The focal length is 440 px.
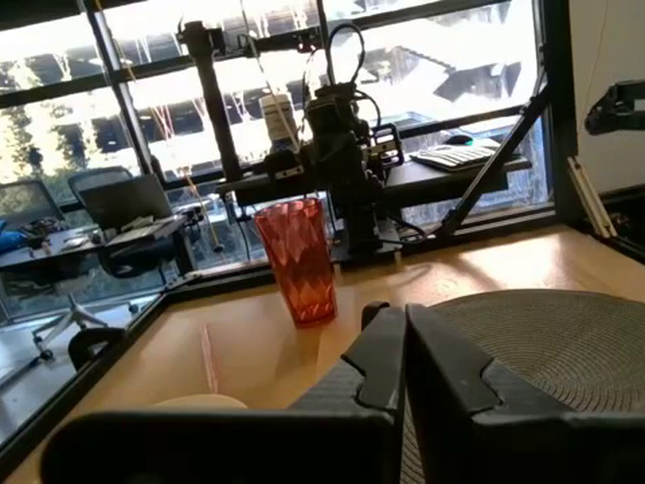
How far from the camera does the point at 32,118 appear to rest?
330.5 centimetres

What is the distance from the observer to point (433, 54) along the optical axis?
2.837m

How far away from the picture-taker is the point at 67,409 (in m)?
0.543

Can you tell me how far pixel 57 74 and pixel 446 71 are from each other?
2.694 meters

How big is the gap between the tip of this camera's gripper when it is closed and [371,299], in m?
0.512

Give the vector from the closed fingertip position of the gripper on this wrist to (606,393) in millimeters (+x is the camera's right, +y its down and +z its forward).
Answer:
(196, 96, 202)

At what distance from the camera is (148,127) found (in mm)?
3268

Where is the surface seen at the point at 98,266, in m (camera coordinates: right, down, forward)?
(-1.401, 0.158, 2.883)

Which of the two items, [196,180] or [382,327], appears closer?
[382,327]

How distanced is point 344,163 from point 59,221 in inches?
115.31

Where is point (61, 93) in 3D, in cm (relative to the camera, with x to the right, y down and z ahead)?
(-182.6, -104.4, 324.1)

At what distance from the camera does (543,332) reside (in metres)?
0.410

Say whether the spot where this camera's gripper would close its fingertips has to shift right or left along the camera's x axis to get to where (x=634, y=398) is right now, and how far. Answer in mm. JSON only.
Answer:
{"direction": "right", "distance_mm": 213}

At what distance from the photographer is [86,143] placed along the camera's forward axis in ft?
10.915

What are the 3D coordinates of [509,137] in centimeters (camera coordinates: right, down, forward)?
(30.5, -17.0, 68.1)

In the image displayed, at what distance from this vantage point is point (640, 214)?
0.614m

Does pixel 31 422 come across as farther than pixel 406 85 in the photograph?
No

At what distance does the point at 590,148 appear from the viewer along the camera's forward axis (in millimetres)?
629

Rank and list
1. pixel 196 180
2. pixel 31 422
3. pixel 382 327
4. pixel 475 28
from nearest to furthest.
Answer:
pixel 382 327 < pixel 31 422 < pixel 475 28 < pixel 196 180

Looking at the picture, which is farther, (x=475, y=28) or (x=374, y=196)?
(x=475, y=28)

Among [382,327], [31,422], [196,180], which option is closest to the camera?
[382,327]

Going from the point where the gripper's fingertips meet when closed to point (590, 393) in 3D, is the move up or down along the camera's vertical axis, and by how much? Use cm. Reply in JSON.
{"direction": "down", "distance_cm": 9.7}

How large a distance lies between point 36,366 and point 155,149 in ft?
5.453

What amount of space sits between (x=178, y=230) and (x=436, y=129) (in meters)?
1.768

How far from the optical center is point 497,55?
278.2 cm

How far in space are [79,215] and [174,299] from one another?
10.014 ft

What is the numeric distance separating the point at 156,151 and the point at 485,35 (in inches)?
96.17
